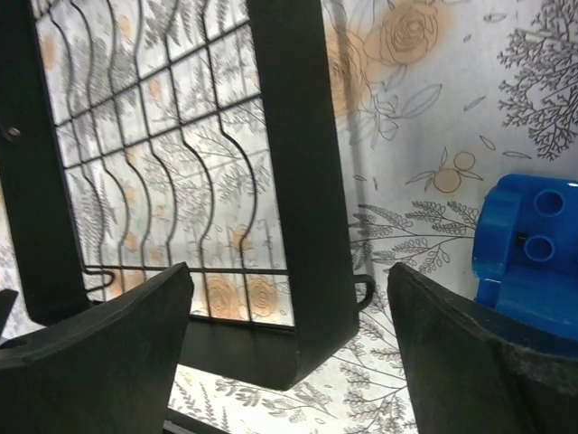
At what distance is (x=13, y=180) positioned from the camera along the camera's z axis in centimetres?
31.5

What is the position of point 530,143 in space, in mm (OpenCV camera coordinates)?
(93, -28, 149)

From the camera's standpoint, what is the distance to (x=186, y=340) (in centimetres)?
26.5

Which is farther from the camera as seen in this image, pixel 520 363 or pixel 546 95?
pixel 546 95

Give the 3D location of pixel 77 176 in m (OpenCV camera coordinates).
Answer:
(-0.212, -0.040, 0.390)

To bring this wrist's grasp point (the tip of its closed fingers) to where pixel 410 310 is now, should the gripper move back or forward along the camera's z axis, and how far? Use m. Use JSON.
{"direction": "back", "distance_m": 0.030}

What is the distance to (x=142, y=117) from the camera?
304mm

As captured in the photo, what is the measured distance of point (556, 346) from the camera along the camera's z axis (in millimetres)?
68

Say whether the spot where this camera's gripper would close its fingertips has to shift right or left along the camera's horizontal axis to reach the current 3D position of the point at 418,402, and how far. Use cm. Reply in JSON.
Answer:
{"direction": "right", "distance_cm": 3.8}

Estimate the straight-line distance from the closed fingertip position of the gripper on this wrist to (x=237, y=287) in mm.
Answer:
126

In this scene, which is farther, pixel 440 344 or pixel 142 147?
pixel 142 147

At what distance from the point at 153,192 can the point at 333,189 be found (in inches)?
7.39

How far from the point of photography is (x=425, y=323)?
105 mm

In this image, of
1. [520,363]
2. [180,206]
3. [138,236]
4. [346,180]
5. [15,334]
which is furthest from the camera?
[15,334]

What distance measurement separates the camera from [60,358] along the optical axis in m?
0.065

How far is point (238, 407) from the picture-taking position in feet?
0.942

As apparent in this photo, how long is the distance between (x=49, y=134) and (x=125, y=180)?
0.076 meters

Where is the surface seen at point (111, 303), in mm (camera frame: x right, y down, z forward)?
(-47, 23, 104)

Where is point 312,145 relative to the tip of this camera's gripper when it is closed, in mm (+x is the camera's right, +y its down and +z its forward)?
(10, -50, 13)

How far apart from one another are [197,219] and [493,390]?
0.238 m

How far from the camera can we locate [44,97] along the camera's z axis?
0.333 metres

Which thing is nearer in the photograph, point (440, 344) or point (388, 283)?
point (440, 344)

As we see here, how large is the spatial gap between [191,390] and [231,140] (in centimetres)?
21.3

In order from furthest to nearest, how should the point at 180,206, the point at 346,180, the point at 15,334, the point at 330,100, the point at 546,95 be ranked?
1. the point at 15,334
2. the point at 180,206
3. the point at 346,180
4. the point at 330,100
5. the point at 546,95

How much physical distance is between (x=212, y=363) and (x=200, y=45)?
0.196m

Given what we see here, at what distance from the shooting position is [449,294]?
0.106m

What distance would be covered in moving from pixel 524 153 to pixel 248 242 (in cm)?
16.1
